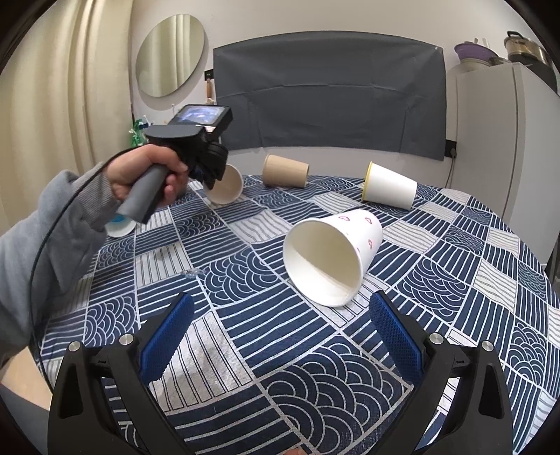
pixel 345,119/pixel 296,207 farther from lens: pixel 345,119
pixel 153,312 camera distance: 170 mm
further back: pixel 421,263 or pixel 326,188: pixel 326,188
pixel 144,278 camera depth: 214 mm
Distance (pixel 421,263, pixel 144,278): 324 mm
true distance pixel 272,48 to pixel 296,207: 937 mm
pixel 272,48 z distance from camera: 755 mm
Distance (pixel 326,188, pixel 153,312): 391 mm
